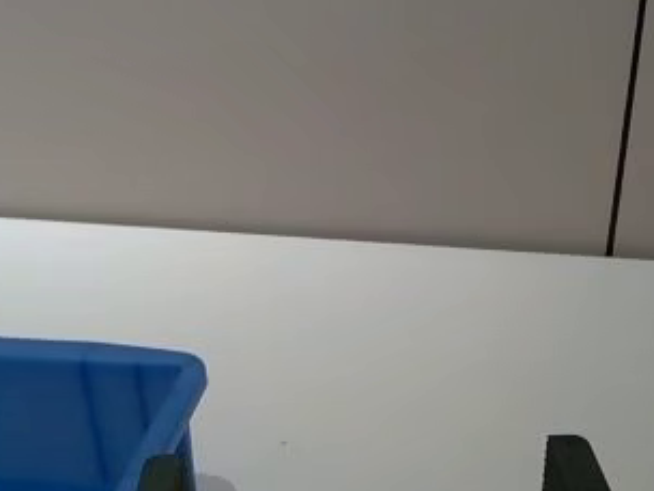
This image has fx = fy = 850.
> The spot at <239, 395>: less than 70 centimeters from camera? True or false?
True.
> Range to the spot at <285, 265> (centimetres)?
56.0 centimeters.
> Less than 100 centimeters from the camera: is that where the spot at <472, 156> is? True or false?
True.
> Say which is nearer to the lens: the spot at <287, 362> or the spot at <325, 179>.
The spot at <287, 362>.
> Estimate depth: the spot at <149, 244>. [centimetres]
59.5 centimeters.
> Camera distance of the spot at <640, 121> (centimetres)?
52.1 centimeters.
> I need the actual distance from the spot at <239, 395> to the spot at <325, 179>, not the on-screen one. [centimetres]
19.3 centimeters.
